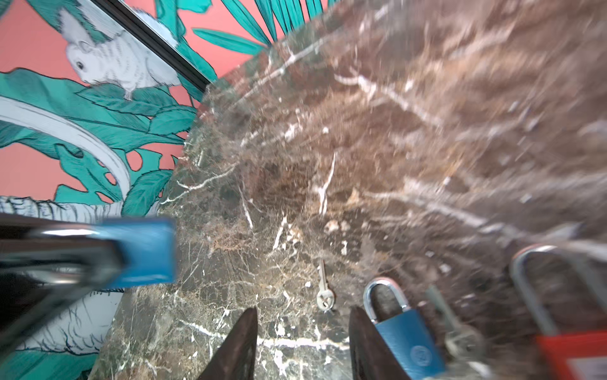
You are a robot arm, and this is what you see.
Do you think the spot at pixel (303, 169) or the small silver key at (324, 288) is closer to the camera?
the small silver key at (324, 288)
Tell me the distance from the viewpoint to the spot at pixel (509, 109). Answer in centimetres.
16.4 centimetres
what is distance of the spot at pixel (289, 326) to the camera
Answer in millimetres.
209 millimetres
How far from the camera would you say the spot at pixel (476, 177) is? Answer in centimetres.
16.1 centimetres
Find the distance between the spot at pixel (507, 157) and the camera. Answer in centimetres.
15.5 centimetres
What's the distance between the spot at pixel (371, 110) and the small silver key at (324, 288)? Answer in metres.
0.187 metres
